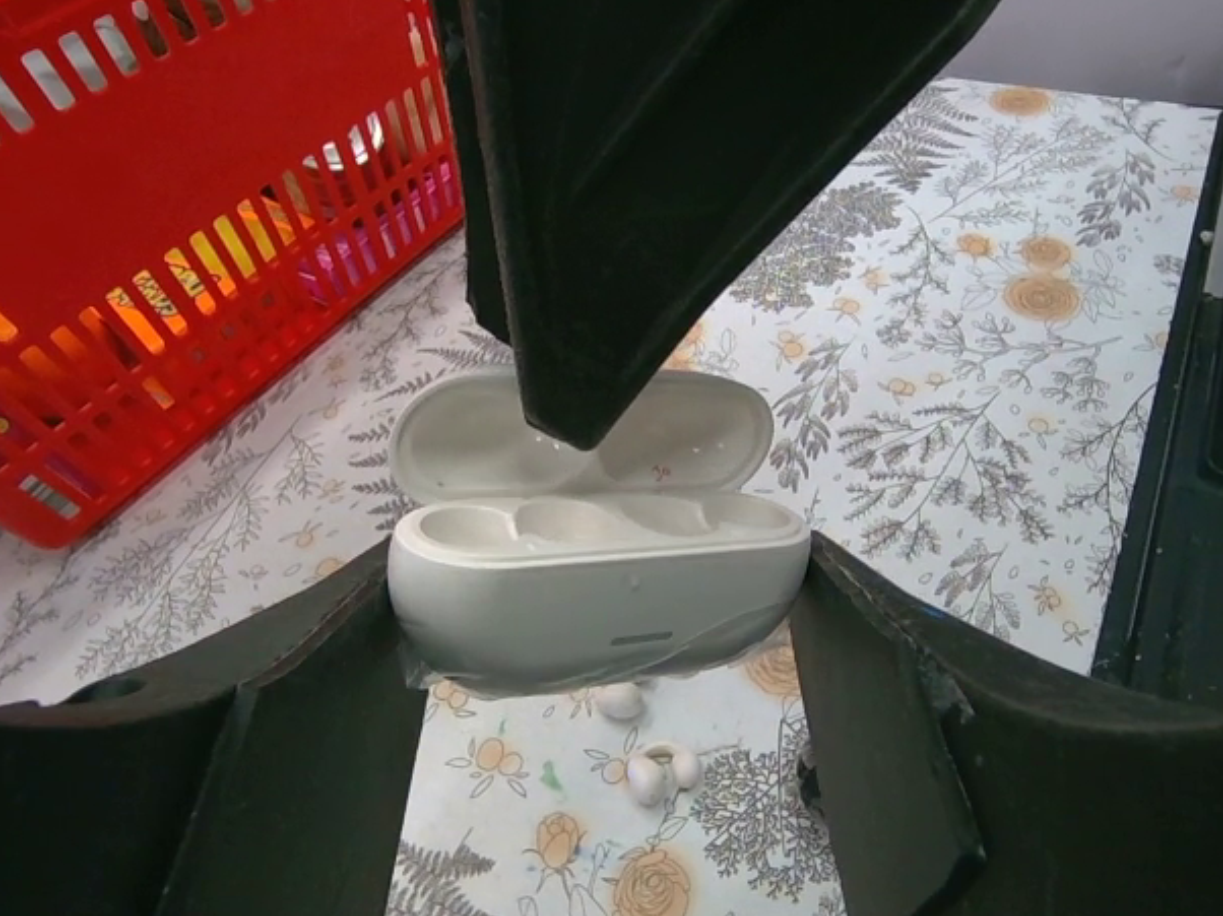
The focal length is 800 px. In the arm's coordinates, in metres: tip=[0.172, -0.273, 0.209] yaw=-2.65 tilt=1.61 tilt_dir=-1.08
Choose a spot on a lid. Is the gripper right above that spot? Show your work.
Lid: at (695, 431)
Going straight down, the gripper lands at: (616, 544)
Gap right in the picture ~ 0.017 m
Gap up in the picture ~ 0.004 m
Picture right, in the arm's axes = (cos(yaw), sin(yaw)) = (cos(-2.65), sin(-2.65)) = (-0.882, -0.472)
Picture up, in the arm's axes = (-sin(yaw), cos(yaw)) = (0.472, -0.882)
Move = gap right * picture right + gap up * picture up = 0.017 * (-0.882, -0.472) + 0.004 * (0.472, -0.882) = (-0.013, -0.012) m
Target = tip + move = (0.172, -0.273) + (-0.013, -0.012) = (0.159, -0.285) m
Distance to move = sqrt((-0.013)**2 + (-0.012)**2) = 0.018 m
Lined up (within 0.02 m)? 0.018 < 0.02, so yes
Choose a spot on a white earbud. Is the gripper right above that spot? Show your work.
White earbud: at (665, 764)
Going straight down, the gripper lands at: (616, 544)
Gap right in the picture ~ -0.006 m, after correcting for the viewing angle (in raw pixels, the point is right of the landing spot)
Gap up in the picture ~ 0.029 m, after correcting for the viewing angle (in raw pixels, the point is below the landing spot)
Picture right, in the arm's axes = (cos(yaw), sin(yaw)) = (cos(-2.65), sin(-2.65)) = (-0.882, -0.472)
Picture up, in the arm's axes = (-sin(yaw), cos(yaw)) = (0.472, -0.882)
Move = gap right * picture right + gap up * picture up = -0.006 * (-0.882, -0.472) + 0.029 * (0.472, -0.882) = (0.019, -0.023) m
Target = tip + move = (0.172, -0.273) + (0.019, -0.023) = (0.191, -0.296) m
Distance to move = sqrt(0.019**2 + (-0.023)**2) = 0.030 m
Lined up (within 0.02 m)? 0.030 >= 0.02, so no
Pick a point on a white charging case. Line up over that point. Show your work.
White charging case: at (551, 567)
Going straight down, the gripper lands at: (616, 544)
Gap right in the picture ~ -0.003 m
Gap up in the picture ~ -0.029 m
Picture right, in the arm's axes = (cos(yaw), sin(yaw)) = (cos(-2.65), sin(-2.65)) = (-0.882, -0.472)
Picture up, in the arm's axes = (-sin(yaw), cos(yaw)) = (0.472, -0.882)
Move = gap right * picture right + gap up * picture up = -0.003 * (-0.882, -0.472) + (-0.029) * (0.472, -0.882) = (-0.011, 0.027) m
Target = tip + move = (0.172, -0.273) + (-0.011, 0.027) = (0.161, -0.246) m
Distance to move = sqrt((-0.011)**2 + 0.027**2) = 0.029 m
Lined up before moving (within 0.02 m)? 0.029 >= 0.02, so no
